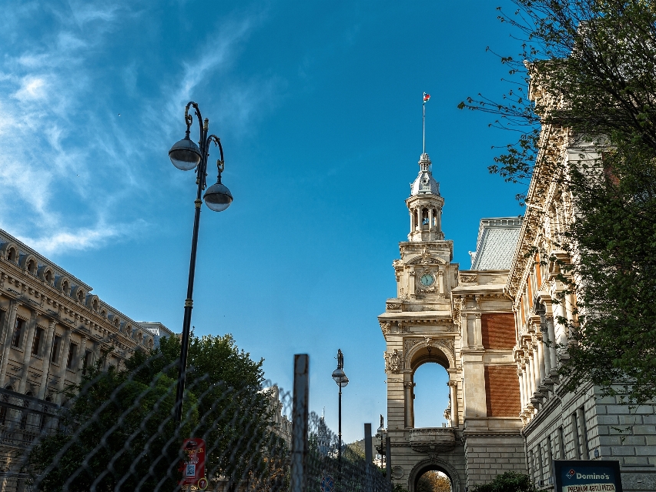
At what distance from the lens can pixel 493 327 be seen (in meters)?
46.2

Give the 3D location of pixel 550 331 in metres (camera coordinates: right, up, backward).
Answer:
(10.53, -4.05, -30.43)

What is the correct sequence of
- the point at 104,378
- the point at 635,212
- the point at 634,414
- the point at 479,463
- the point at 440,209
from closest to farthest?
the point at 104,378
the point at 635,212
the point at 634,414
the point at 479,463
the point at 440,209

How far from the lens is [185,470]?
6652 millimetres

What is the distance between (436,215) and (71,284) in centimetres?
3262

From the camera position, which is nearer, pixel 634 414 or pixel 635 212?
pixel 635 212

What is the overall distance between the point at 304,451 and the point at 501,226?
5650 centimetres

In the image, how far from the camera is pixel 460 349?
157ft

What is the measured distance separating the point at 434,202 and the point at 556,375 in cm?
3313

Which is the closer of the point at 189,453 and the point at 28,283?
the point at 189,453

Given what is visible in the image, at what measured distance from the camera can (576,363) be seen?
17.9 m

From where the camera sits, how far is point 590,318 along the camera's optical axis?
19895 millimetres

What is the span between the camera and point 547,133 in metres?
22.4

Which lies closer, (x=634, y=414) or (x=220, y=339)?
(x=634, y=414)

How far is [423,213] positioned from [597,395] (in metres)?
38.8

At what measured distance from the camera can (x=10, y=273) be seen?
1393 inches

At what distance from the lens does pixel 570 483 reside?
17.2 m

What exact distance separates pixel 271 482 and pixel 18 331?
1314 inches

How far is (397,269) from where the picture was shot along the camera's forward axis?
2242 inches

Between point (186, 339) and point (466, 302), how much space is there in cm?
3787

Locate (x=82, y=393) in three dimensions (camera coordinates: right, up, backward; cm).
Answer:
(-124, -75, -332)

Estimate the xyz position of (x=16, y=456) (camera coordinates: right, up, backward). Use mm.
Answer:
(-2338, -1579, -4924)

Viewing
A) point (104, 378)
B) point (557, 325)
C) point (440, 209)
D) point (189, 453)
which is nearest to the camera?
point (104, 378)
